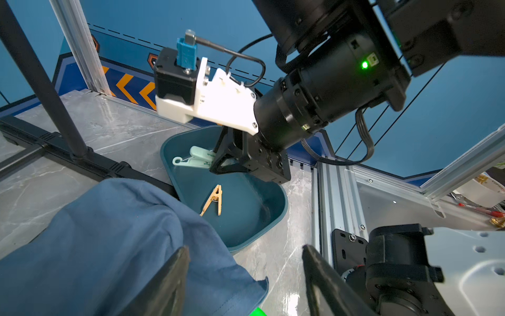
What left-right shift would put the TCP in line with the teal bin near [255, 200]? Measure in inches.
My estimate is 0.6 inches right.
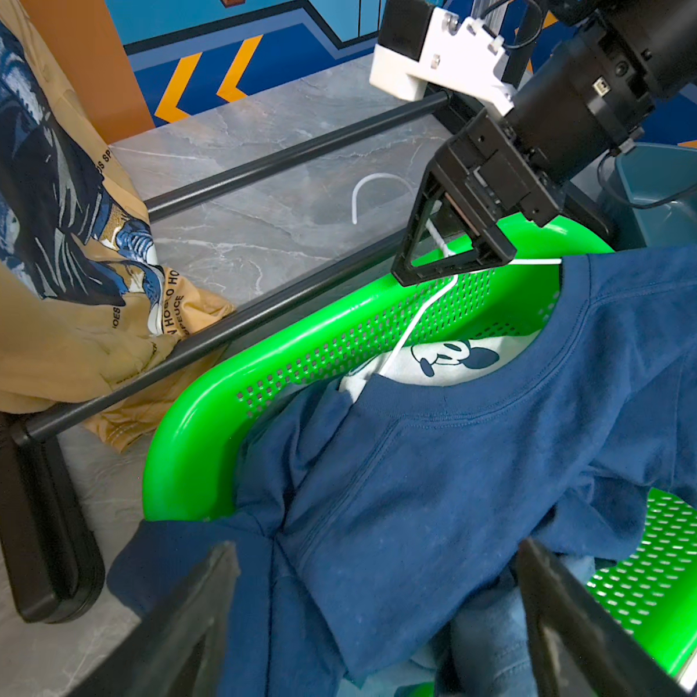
What left-right shift would put the TCP in line with the basket near [668, 589]? Measure in inches.
My estimate is 6.5 inches right.
